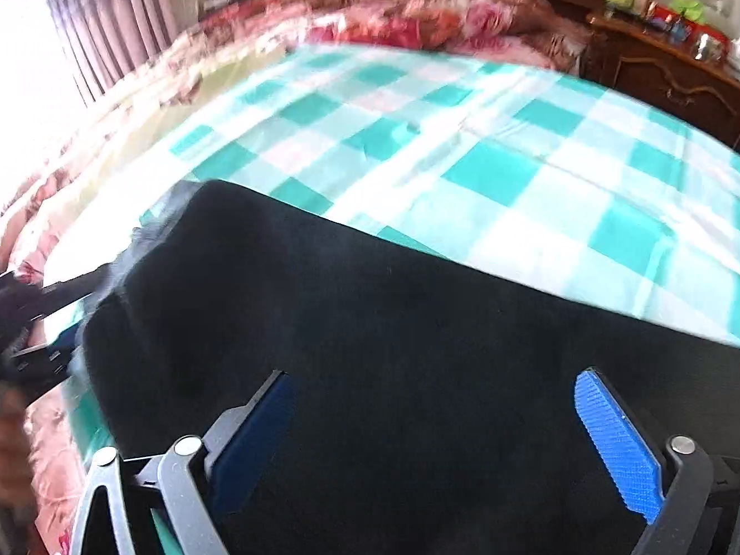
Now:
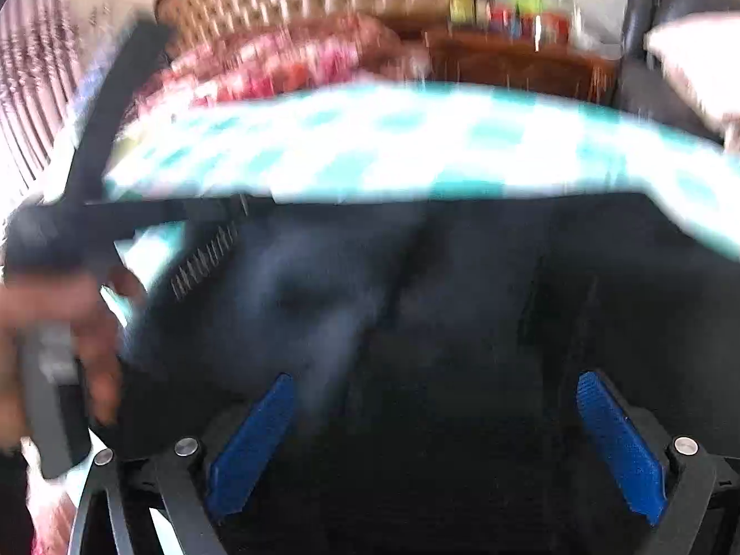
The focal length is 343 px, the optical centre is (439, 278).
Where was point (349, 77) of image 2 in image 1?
[501, 42]
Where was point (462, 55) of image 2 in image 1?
[627, 48]
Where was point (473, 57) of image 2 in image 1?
[639, 54]
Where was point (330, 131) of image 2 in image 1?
[568, 139]
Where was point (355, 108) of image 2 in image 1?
[582, 110]
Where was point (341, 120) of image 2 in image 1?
[576, 125]
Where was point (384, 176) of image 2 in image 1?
[677, 259]
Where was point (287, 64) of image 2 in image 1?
[437, 11]
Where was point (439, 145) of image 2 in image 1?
[711, 218]
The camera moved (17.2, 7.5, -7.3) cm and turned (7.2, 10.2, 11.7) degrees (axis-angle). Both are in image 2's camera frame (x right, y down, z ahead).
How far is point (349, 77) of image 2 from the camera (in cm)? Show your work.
In image 1: (501, 42)
Lens distortion: too large to triangulate
Depth by eye ≈ 86.8 cm
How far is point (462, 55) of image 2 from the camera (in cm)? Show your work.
In image 1: (627, 48)
Lens distortion: too large to triangulate
Depth by eye ≈ 85.3 cm
